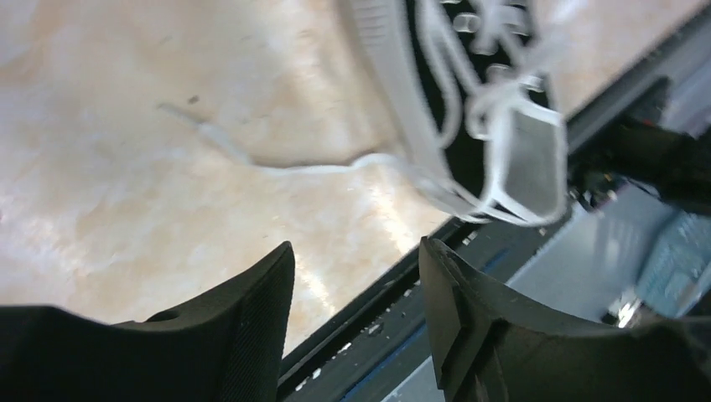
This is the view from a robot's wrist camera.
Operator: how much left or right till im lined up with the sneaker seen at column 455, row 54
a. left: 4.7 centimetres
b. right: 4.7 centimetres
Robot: b. right: 4.7 centimetres
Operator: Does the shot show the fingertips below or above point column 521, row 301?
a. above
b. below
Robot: a. above
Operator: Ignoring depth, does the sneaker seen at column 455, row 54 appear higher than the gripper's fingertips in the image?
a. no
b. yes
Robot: b. yes
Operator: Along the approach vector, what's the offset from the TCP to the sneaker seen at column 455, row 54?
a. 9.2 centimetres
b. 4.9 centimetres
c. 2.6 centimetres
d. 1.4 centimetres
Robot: a. 9.2 centimetres
